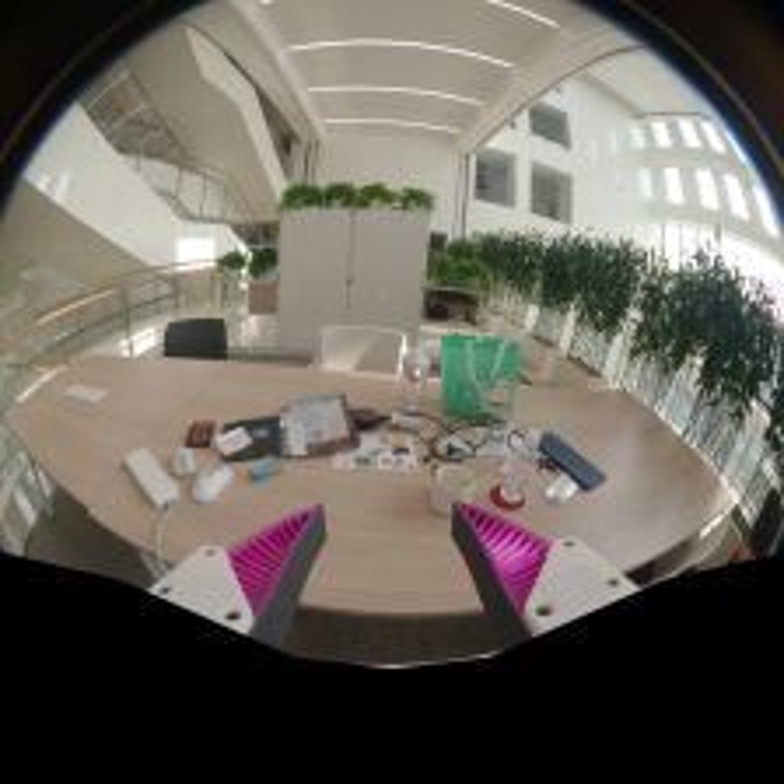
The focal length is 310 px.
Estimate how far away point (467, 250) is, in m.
5.615
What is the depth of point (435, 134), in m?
6.226
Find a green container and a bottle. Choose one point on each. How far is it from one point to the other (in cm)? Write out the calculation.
Green container: at (477, 372), depth ≈ 92.3 cm
Bottle: at (414, 365), depth ≈ 90.0 cm
Gap across the image ≈ 19.9 cm
Depth gap = 92.3 − 90.0 = 2.3 cm
Distance = √(gap across the image² + depth gap²) = √(19.9² + 2.3²) = 20.0 cm
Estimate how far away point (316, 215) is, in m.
2.659
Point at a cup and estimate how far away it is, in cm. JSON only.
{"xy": [446, 491], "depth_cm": 56.9}
